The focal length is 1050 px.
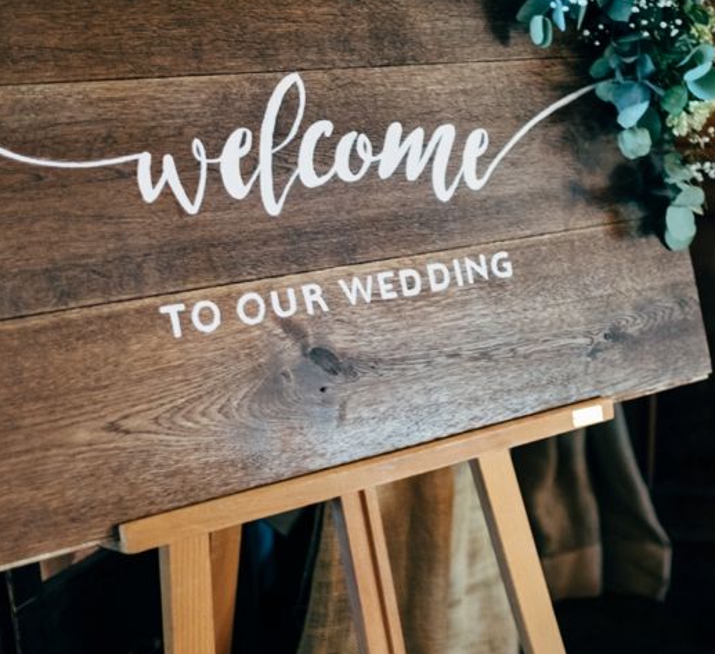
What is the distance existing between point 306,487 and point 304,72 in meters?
0.48

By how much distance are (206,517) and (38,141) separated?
0.44 meters

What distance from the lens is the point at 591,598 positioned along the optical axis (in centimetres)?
286

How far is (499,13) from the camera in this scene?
54.8 inches

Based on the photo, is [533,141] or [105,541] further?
[533,141]

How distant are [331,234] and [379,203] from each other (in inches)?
3.3

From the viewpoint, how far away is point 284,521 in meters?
2.01

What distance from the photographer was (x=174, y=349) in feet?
3.73

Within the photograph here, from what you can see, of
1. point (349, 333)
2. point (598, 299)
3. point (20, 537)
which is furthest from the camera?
point (598, 299)

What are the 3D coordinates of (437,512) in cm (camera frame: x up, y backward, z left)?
(-34, -195, -15)

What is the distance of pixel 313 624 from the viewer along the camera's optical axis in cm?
182

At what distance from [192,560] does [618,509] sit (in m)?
1.95

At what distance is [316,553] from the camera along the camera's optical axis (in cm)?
189

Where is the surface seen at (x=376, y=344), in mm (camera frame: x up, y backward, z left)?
(-22, -1284, -24)

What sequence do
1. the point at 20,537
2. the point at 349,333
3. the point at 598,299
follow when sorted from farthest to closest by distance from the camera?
1. the point at 598,299
2. the point at 349,333
3. the point at 20,537

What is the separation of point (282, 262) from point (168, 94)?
23 cm

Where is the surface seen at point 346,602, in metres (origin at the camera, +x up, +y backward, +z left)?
(-0.47, -1.82, 0.02)

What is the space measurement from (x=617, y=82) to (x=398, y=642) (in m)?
0.81

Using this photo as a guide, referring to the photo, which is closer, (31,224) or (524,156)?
(31,224)

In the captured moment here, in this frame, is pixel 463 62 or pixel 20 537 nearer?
pixel 20 537

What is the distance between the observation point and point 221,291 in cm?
117

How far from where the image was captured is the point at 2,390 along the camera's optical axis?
1.04m

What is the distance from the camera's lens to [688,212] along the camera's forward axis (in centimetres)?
152
